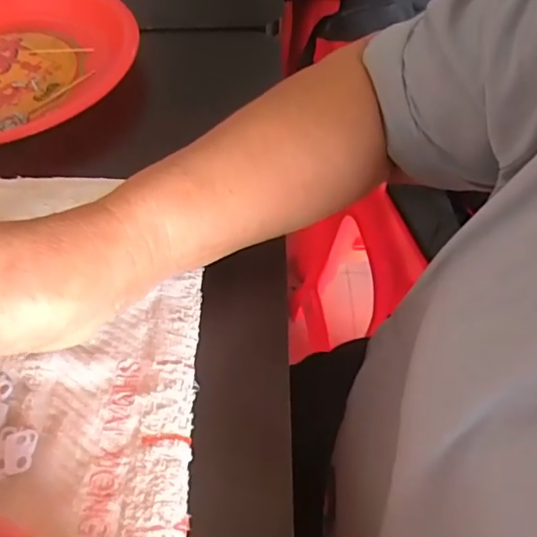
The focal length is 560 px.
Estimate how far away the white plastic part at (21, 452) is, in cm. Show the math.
Opposite edges: (25, 429), (12, 475)
Real size ~ 2.2 cm
Size in the image = sqrt((25 - 12)**2 + (475 - 429)**2) = 48 px
Distance = focal length * real size / size in the image = 560 * 2.2 / 48 = 25.7 cm
